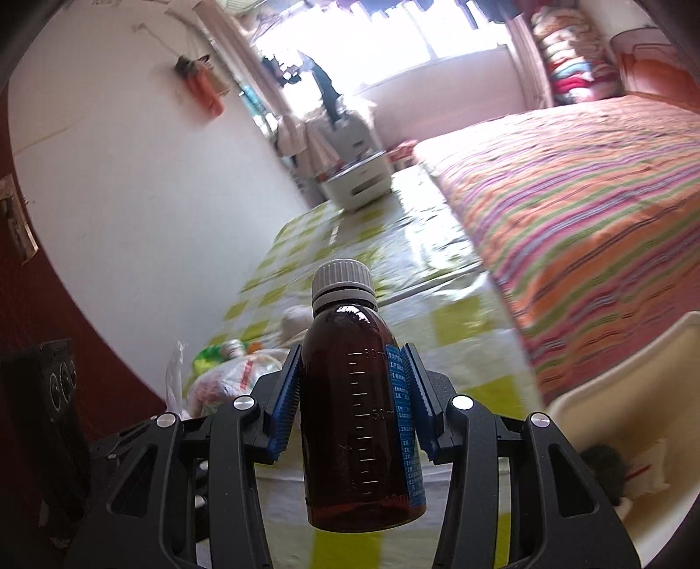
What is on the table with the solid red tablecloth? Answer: The tablecloth isn't solid red; it has a yellow-green and white check pattern, and a bottle, plastic bags and a white container can be seen on or over it.
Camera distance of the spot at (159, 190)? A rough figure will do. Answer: Roughly 680 millimetres
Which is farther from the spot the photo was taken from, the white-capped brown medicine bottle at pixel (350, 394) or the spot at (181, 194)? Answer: The spot at (181, 194)
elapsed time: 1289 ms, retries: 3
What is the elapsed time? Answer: The elapsed time is 1289 ms.
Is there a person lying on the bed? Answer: No, nobody is lying on the bed.
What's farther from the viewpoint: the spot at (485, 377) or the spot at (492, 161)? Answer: The spot at (492, 161)
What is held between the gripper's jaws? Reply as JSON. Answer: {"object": "brown bottle"}
